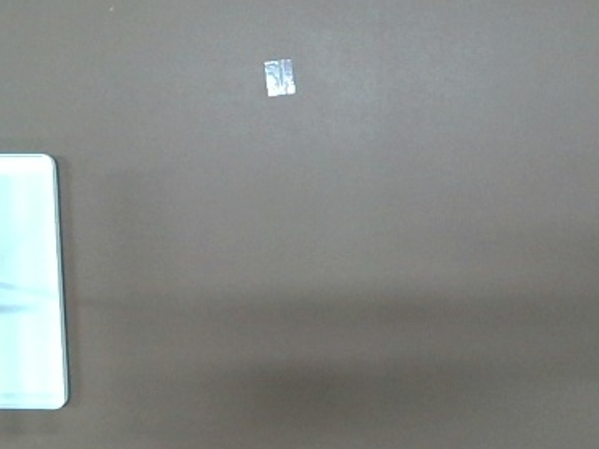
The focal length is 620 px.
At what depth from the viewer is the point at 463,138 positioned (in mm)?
551

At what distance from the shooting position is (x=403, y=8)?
1.785 ft

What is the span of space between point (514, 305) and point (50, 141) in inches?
17.73

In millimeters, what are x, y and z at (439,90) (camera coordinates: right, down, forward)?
(124, -119, 548)

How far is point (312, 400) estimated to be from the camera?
582mm

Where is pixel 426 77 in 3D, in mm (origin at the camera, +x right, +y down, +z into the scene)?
(113, -130, 548)

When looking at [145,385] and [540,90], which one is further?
[145,385]

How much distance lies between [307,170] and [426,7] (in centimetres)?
17.7

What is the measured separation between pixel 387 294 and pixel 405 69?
20.2 centimetres

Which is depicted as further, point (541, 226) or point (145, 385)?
point (145, 385)

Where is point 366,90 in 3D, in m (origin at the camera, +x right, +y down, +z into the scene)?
(0.060, -0.119, 0.553)

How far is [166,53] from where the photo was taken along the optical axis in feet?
1.847

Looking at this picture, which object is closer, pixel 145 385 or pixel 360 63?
pixel 360 63

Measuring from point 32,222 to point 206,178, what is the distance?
0.166 meters

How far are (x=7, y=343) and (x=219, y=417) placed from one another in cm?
21.2

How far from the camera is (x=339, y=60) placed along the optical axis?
0.552 meters

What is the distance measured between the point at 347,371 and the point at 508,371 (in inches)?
5.86

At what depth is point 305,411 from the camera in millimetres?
584

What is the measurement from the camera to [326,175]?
0.563 meters

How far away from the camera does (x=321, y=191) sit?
564 millimetres

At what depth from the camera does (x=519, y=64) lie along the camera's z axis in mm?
541
